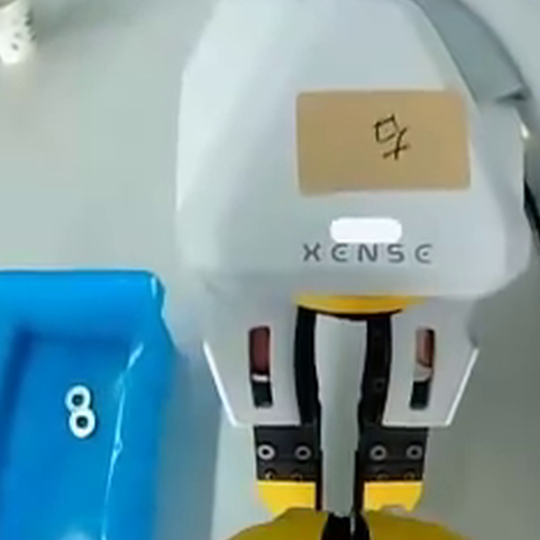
Operator: If this photo were printed across a two-page spread, which page would the tan sticker near (x=361, y=139) be on, right or left?
Robot: Right
Operator: If a printed copy of the photo were rotated by 180 degrees twice, where would the blue container near (x=21, y=531) be, right or left?
Robot: Left
